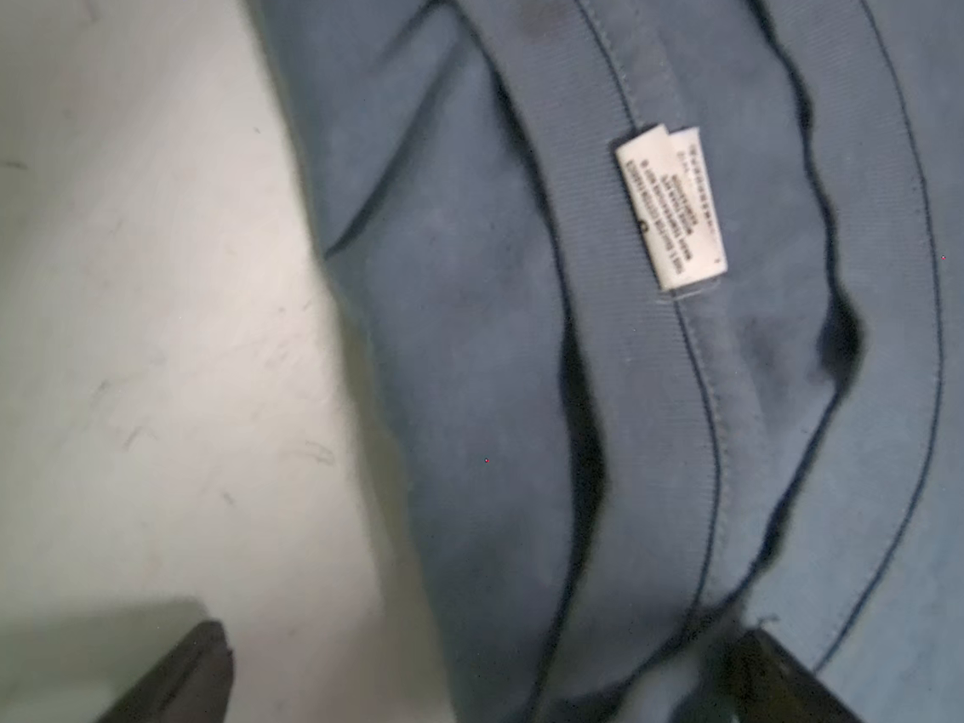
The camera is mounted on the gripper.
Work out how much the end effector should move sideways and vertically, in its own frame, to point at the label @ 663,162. right 3.1 centimeters, up 6.7 centimeters
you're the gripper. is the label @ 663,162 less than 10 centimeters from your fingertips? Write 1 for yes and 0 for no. 1
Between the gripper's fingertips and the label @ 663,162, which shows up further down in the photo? the gripper's fingertips
